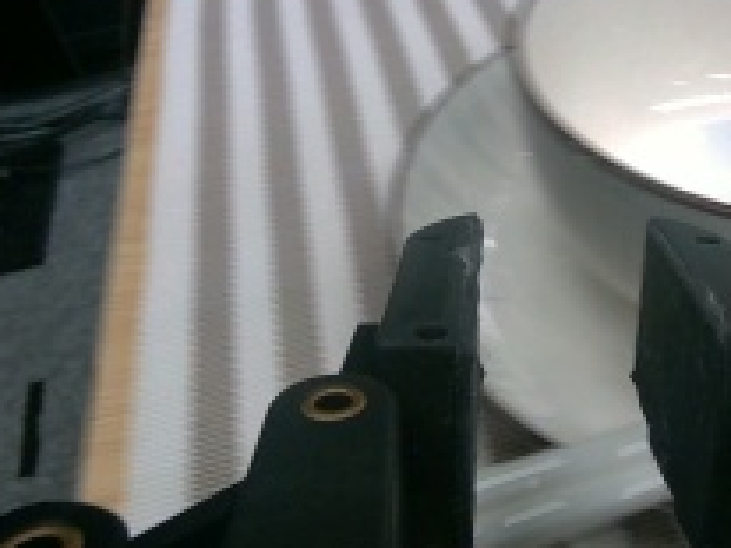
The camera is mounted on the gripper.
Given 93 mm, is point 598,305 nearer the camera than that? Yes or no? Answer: No
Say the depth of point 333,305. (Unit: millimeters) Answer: 213 mm
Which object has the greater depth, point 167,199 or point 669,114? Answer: Point 167,199
